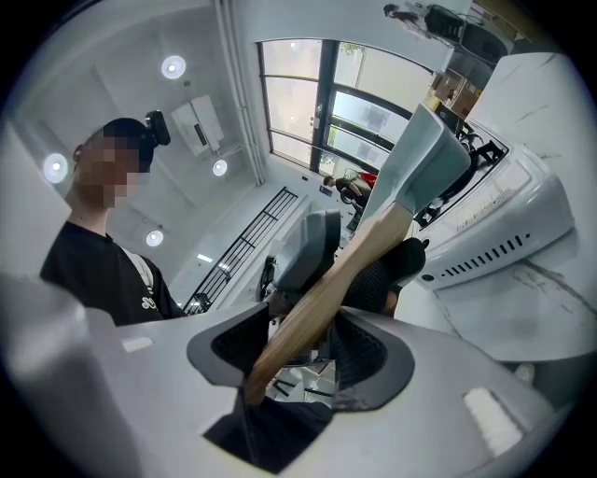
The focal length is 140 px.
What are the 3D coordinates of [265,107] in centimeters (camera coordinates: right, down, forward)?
(-99.6, -367.9, 313.6)

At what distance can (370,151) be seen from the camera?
270.9cm

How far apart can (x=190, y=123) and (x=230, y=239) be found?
3777 mm

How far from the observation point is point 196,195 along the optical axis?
4.325 metres

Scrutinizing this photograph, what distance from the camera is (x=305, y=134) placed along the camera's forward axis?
336.2 centimetres

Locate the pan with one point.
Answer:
(423,168)

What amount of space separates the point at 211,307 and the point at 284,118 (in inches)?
234.67

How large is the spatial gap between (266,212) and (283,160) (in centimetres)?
190.3

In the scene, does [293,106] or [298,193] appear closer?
[293,106]

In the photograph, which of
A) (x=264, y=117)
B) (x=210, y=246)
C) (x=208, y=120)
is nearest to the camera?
(x=208, y=120)

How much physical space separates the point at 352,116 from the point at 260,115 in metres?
2.558

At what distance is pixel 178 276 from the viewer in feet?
16.397

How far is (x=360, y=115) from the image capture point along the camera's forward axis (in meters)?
2.208

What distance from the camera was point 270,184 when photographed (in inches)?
214.42

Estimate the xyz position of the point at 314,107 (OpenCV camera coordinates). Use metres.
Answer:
(0.340, -2.990, 2.593)

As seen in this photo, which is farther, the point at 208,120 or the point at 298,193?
the point at 298,193

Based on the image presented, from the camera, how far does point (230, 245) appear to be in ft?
15.812

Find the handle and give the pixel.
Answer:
[344,280]

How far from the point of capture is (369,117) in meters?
2.137
